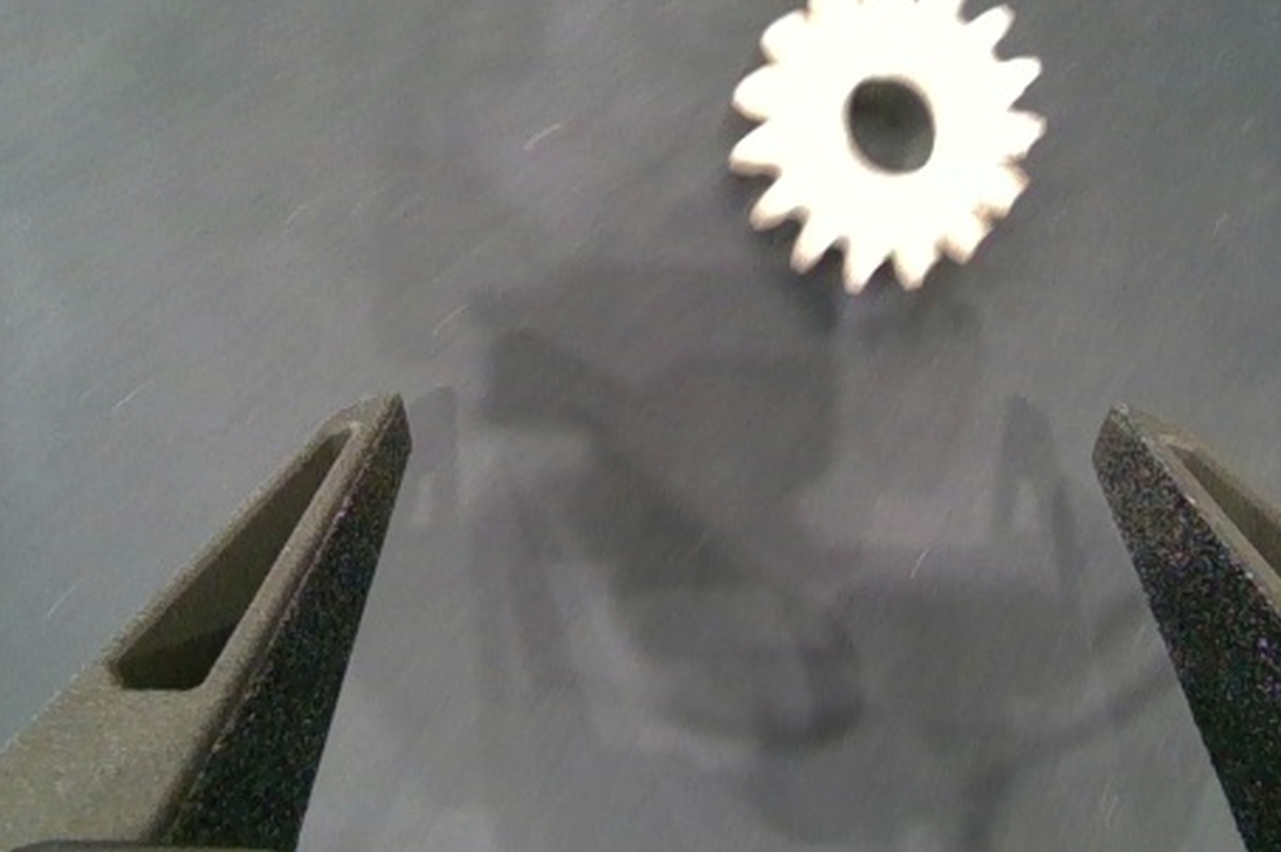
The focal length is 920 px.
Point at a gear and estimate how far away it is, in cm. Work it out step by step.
Position in the image: (876, 35)
Endpoints: (767, 30), (997, 217)
Apparent size = sqrt((997 - 767)^2 + (217 - 30)^2) = 296 px
Actual size: about 4.1 cm
Distance from the camera = focal length * actual size / apparent size = 920 * 4.1 / 296 = 12.7 cm
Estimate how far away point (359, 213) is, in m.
0.148
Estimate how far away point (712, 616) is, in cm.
16.3
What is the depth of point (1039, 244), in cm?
15.5
